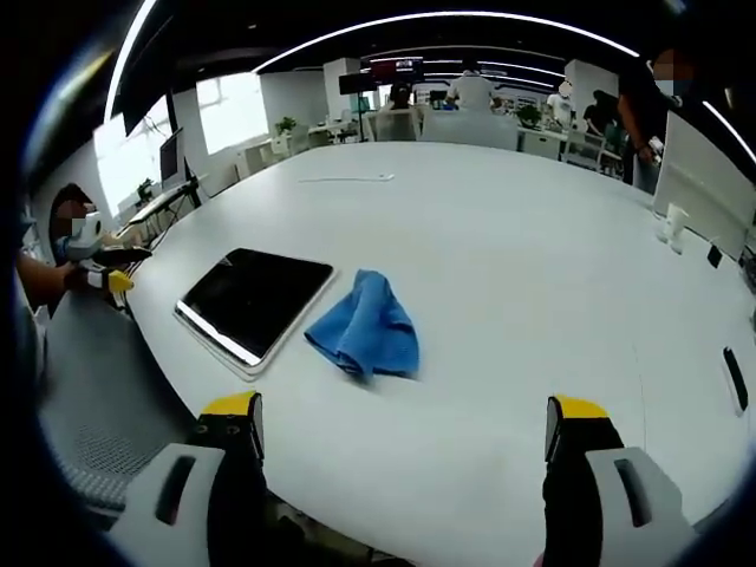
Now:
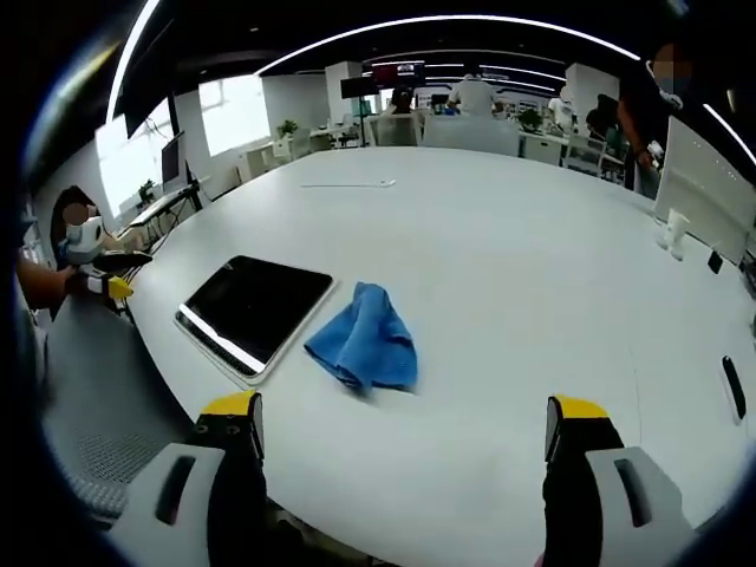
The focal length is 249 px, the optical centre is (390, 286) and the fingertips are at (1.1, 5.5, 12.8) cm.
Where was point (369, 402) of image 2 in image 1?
[370, 389]
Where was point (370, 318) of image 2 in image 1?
[371, 306]
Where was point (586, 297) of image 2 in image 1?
[586, 288]
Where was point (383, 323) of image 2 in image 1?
[384, 310]
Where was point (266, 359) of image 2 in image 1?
[265, 351]
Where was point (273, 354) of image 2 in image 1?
[272, 344]
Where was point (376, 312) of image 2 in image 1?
[377, 300]
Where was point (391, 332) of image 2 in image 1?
[392, 319]
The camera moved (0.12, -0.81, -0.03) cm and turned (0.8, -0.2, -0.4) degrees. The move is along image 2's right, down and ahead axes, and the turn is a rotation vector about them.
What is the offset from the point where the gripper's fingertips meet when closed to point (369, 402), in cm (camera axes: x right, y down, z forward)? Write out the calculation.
Match in image 1: (370, 389)
Lens distortion: small
With the camera's turn undone = (370, 389) rotated by (-0.8, 0.2, 0.4) degrees = (370, 393)
Shift in y = 393 − 402 = -9 px, too small to triangulate
Estimated depth ≈ 18.1 cm
Right of the camera ≈ -1.6 cm
Down from the camera ≈ 9.1 cm
Offset = (right, down, depth) − fingertips = (-1.6, 9.1, 18.1) − (1.1, 5.5, 12.8) = (-2.7, 3.6, 5.3) cm
If I closed now, would that point be between the fingertips? no
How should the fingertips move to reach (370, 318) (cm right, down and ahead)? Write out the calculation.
Match in image 1: (371, 306)
Lens distortion: small
With the camera's turn undone = (371, 306) rotated by (-0.8, 0.2, 0.4) degrees = (372, 309)
Shift in y = 309 − 318 = -9 px, too small to triangulate
Estimated depth ≈ 21.4 cm
Right of the camera = (x − centre x) × depth / focal length = (370 − 390) × 21.4 / 249 = -1.7 cm
Down from the camera = (y − centre y) × depth / focal length = (318 − 286) × 21.4 / 249 = 2.8 cm
Offset = (right, down, depth) − fingertips = (-1.7, 2.8, 21.4) − (1.1, 5.5, 12.8) = (-2.8, -2.7, 8.6) cm
If I closed now, would that point be between the fingertips? no
